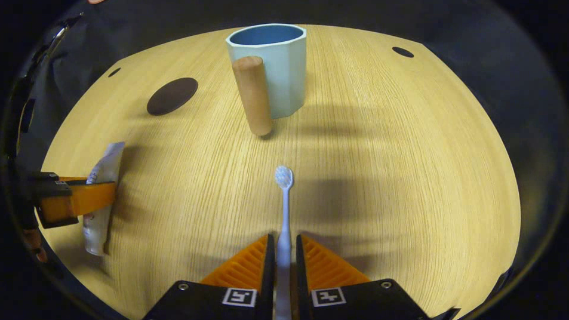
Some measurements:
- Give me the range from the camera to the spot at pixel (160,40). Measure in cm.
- 42.6 centimeters
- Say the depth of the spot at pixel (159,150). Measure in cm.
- 20.2 centimeters
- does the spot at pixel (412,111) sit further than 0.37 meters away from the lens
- no
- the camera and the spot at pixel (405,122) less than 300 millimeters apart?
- yes
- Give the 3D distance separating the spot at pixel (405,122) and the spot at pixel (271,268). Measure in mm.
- 229 millimeters
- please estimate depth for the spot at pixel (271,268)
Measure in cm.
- 10.1 centimeters
